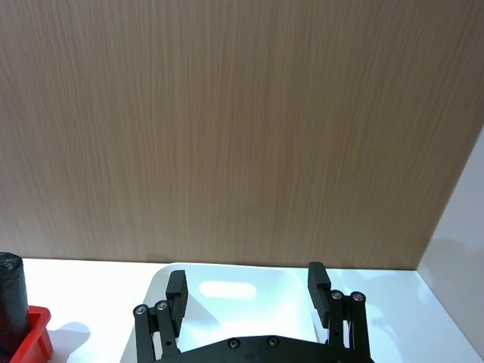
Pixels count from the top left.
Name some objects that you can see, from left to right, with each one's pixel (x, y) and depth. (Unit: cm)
1. red plastic basket: [37, 347], 36.5 cm
2. white plastic tray: [224, 302], 43.4 cm

